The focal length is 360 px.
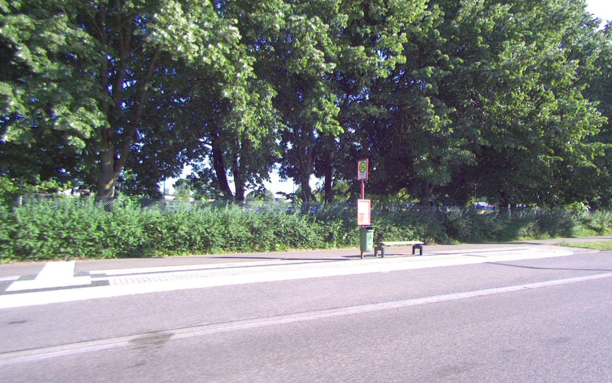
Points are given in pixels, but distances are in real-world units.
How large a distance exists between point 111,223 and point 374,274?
7.55 m

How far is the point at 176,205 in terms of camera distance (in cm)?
1209

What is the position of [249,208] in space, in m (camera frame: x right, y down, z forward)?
(-2.10, 0.60, 13.13)

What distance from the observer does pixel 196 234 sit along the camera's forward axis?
1129 centimetres

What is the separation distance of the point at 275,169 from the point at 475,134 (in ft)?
55.4

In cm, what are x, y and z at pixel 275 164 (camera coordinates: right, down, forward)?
(-259, -217, 2995)

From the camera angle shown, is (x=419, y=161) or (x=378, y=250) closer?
(x=378, y=250)

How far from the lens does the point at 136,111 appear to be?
523 inches

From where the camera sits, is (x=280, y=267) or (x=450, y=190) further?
(x=450, y=190)

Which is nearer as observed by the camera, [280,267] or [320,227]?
[280,267]

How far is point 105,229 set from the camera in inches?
403

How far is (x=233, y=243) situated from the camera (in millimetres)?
12509

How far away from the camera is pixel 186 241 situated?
11473 millimetres

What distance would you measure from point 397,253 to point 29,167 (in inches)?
491

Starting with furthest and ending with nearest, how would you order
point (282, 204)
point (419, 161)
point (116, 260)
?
1. point (419, 161)
2. point (282, 204)
3. point (116, 260)

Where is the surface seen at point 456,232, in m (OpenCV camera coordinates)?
(7.86, 2.08, 18.77)

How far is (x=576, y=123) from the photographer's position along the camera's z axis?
17.4 meters

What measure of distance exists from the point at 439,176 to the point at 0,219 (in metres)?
15.1

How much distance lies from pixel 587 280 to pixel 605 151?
54.6ft

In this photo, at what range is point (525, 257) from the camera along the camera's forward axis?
42.3 feet

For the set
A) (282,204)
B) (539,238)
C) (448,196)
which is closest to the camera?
(282,204)

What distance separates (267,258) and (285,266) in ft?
6.28

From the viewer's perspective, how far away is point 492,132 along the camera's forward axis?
1626 centimetres
